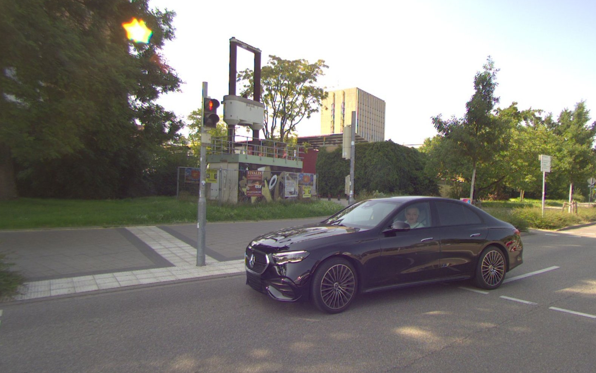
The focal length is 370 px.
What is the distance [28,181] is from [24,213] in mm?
10512

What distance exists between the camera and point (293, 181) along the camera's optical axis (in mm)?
19647

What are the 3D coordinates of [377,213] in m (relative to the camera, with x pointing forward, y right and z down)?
(6.98, 1.49, 0.50)

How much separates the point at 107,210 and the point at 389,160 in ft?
92.6

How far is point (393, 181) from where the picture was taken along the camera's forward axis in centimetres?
3730

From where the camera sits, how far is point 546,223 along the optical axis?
16.9 metres

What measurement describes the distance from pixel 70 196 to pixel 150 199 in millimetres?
4361

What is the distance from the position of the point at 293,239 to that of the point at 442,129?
10.4 m

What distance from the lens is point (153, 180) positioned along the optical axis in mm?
24521

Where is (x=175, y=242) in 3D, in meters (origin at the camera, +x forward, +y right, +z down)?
(9.49, -3.07, 1.36)

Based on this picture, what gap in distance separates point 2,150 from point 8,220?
566 cm

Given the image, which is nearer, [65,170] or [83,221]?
[83,221]

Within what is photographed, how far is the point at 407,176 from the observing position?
3913cm

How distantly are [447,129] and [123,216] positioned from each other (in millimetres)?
11649

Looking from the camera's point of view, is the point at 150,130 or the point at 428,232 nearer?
the point at 428,232

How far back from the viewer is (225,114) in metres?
25.5

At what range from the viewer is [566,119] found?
71548 millimetres

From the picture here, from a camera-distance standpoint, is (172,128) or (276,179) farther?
(276,179)

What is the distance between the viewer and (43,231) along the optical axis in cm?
1020

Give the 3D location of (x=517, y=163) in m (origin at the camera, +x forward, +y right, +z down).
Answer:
(29.43, 17.56, -1.78)

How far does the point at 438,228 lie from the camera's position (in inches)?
219

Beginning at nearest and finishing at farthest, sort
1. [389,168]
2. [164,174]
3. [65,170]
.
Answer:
1. [65,170]
2. [164,174]
3. [389,168]

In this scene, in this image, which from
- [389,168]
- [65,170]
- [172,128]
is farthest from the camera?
[389,168]
